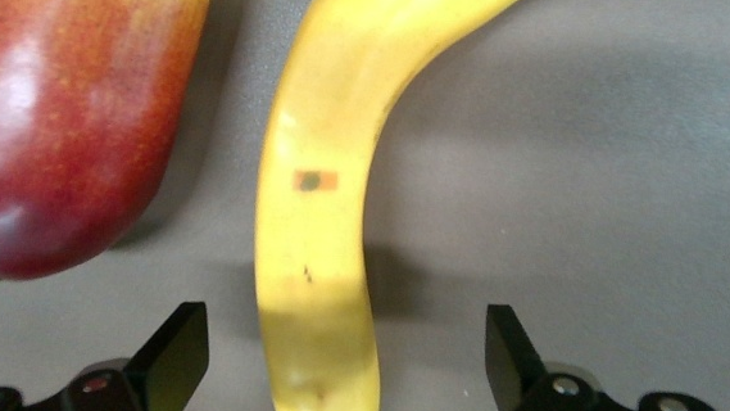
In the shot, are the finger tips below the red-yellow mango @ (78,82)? Yes.
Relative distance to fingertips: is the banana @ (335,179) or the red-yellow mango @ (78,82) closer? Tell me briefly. The nearer one: the banana.
